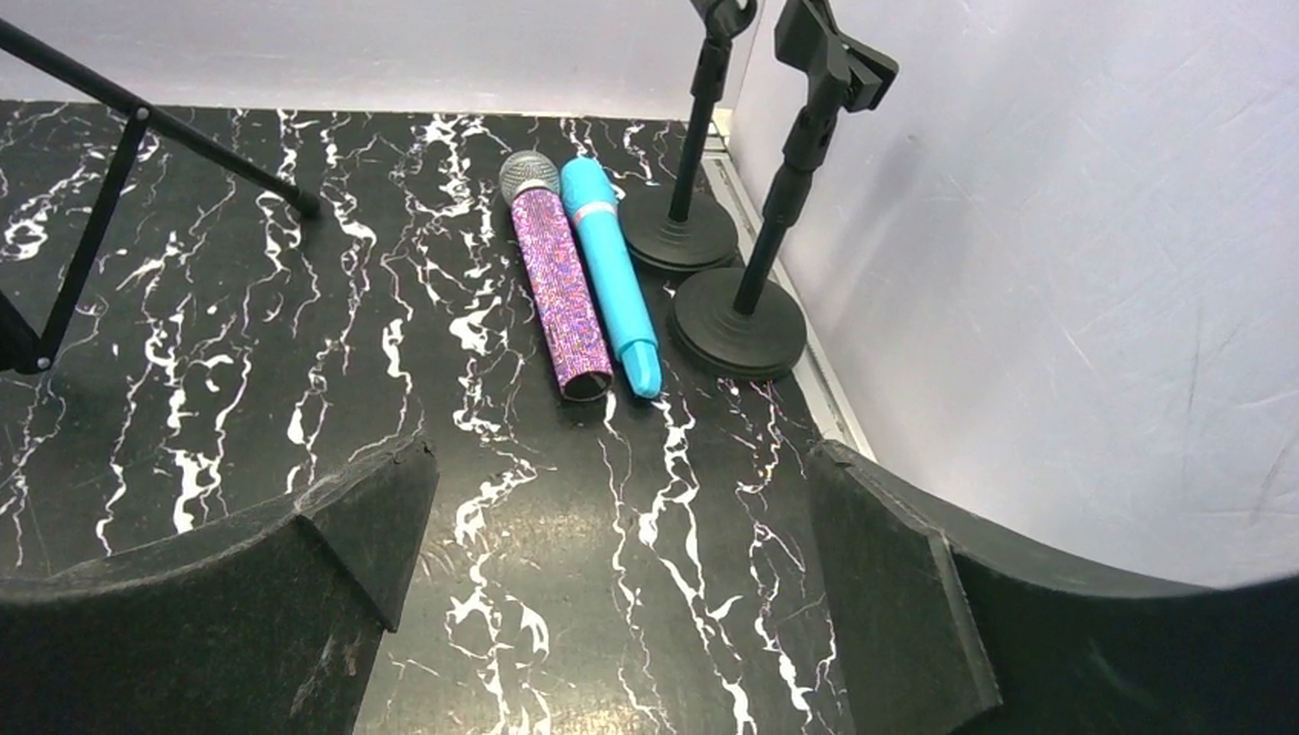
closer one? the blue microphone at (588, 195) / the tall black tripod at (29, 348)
the tall black tripod
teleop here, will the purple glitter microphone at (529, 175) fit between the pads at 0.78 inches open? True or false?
false
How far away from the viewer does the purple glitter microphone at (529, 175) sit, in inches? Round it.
about 21 inches
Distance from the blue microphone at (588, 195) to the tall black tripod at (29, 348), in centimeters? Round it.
about 37 centimeters
